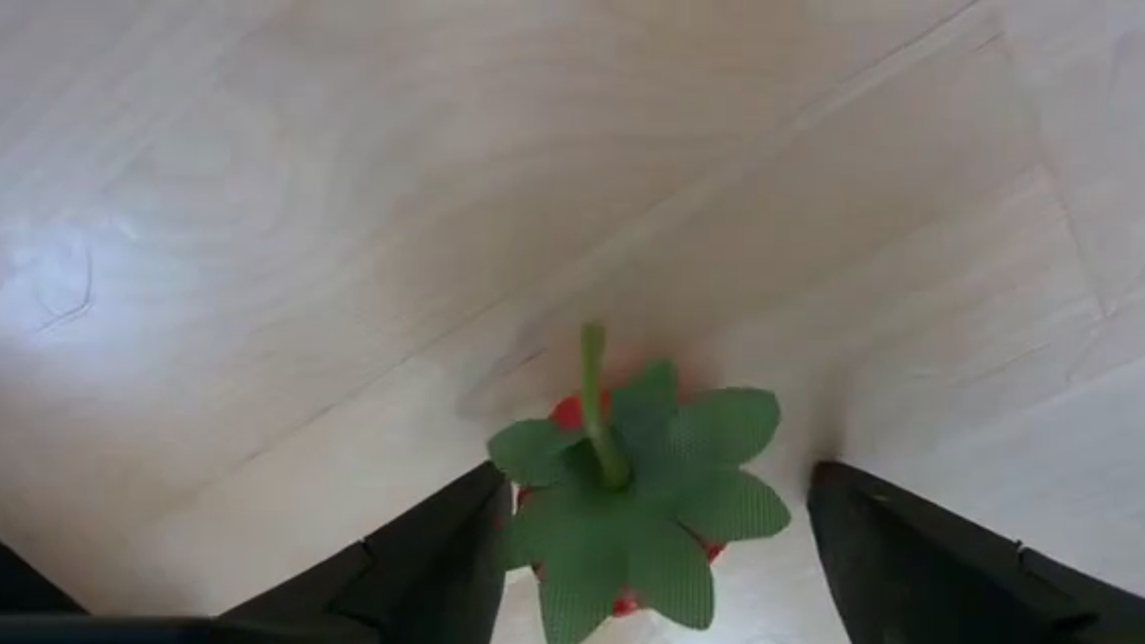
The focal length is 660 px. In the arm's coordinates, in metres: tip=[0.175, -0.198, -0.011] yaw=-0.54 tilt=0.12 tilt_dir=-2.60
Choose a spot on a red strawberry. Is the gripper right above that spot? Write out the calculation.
Red strawberry: at (622, 505)
Spot straight below the gripper: (647, 485)
Gap right in the image ≈ -0.004 m
Gap up in the image ≈ 0.003 m
Image right, in the arm's axes = (cos(yaw), sin(yaw)) = (cos(-0.54), sin(-0.54)) = (0.858, -0.514)
Image up, in the arm's axes = (-sin(yaw), cos(yaw)) = (0.514, 0.858)
Move = gap right × image right + gap up × image up = -0.004 × (0.858, -0.514) + 0.003 × (0.514, 0.858) = (-0.002, 0.005) m
New position = tip + move = (0.175, -0.198) + (-0.002, 0.005) = (0.173, -0.193) m
Distance to move = √((-0.002)² + 0.005²) = 0.005 m
Lined up (within 0.02 m)? 0.005 < 0.02, so yes
